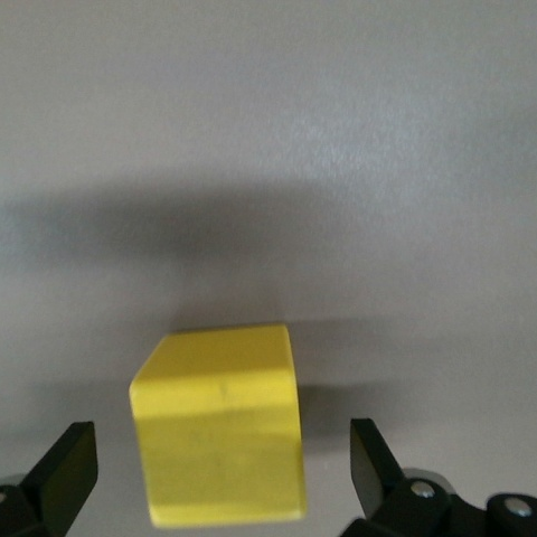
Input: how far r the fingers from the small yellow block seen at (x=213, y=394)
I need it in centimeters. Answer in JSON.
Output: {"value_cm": 4.3}
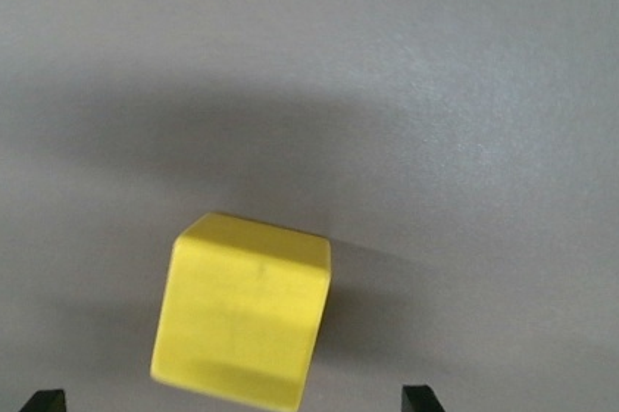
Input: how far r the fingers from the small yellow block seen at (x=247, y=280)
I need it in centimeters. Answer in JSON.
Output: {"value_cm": 3.5}
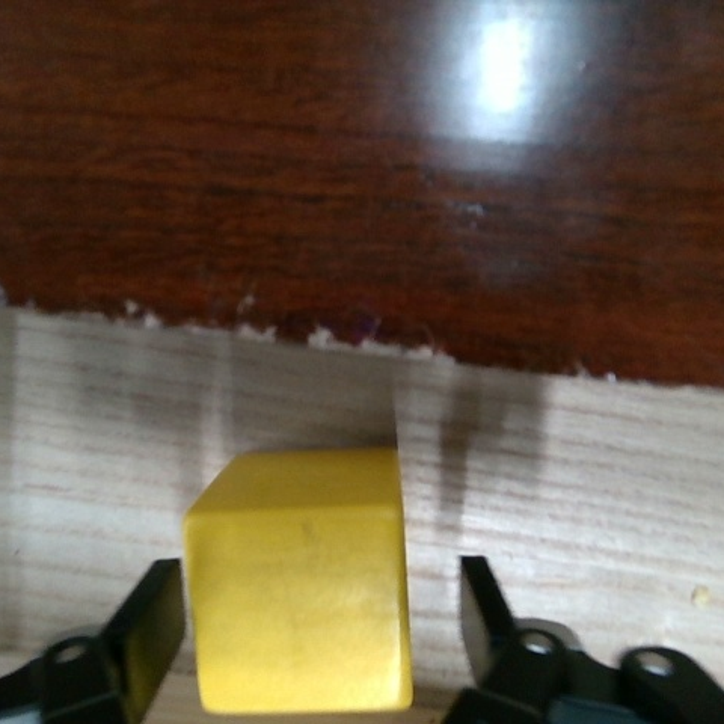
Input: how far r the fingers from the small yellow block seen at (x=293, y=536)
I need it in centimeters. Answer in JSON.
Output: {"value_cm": 4.6}
